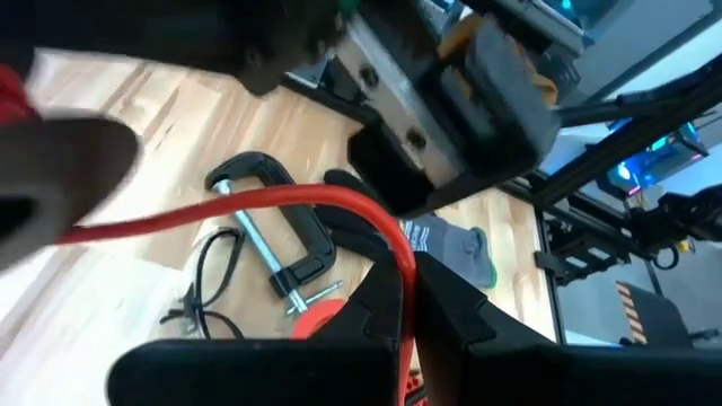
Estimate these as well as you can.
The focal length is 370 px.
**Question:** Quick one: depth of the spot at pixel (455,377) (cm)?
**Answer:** Approx. 6.2 cm.

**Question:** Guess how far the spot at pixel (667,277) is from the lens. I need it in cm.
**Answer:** Approx. 226.0 cm.

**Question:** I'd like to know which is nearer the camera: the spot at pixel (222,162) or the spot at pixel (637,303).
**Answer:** The spot at pixel (222,162).

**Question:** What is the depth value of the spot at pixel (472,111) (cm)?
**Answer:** Approx. 9.5 cm.

